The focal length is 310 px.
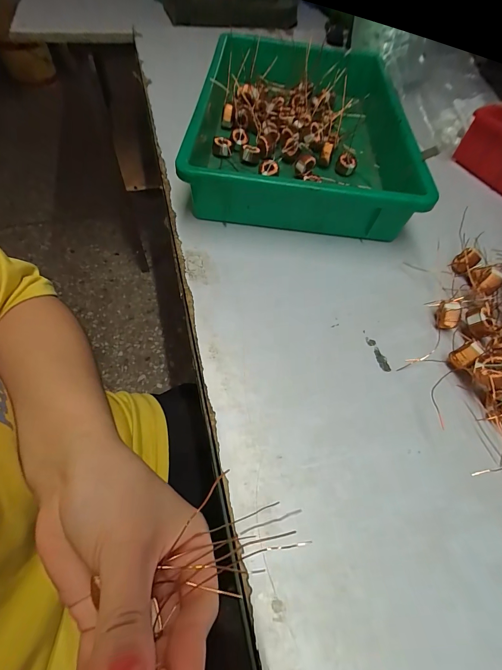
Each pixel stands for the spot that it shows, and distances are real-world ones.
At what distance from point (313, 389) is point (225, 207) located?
20.1 cm

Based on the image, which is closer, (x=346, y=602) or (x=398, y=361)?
(x=346, y=602)

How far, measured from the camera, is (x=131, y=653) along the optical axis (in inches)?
4.23

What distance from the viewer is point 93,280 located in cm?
121.2

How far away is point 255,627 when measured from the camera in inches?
6.60

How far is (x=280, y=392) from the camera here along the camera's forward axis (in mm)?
239

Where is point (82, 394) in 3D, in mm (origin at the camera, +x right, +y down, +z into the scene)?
(-111, 39, 206)

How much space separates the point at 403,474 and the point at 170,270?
1101 mm

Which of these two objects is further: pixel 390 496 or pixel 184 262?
pixel 184 262

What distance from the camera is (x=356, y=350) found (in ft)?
0.879

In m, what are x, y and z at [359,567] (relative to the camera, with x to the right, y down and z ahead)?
(0.064, 0.138, 0.185)

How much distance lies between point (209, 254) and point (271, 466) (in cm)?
20.5

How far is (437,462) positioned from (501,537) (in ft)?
0.174

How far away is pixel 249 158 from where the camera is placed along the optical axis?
0.390 metres

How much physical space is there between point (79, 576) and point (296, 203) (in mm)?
314

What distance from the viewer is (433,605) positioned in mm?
178

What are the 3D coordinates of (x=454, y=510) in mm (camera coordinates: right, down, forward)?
(135, 116, 206)

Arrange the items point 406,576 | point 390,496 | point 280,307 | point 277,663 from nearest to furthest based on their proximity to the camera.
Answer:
point 277,663 → point 406,576 → point 390,496 → point 280,307

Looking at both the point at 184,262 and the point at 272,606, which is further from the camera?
the point at 184,262

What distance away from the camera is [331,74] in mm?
432

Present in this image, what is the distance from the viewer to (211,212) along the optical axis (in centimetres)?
32.6

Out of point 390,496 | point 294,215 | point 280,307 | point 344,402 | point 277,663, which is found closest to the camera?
point 277,663

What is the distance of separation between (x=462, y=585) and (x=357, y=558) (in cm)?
6.3
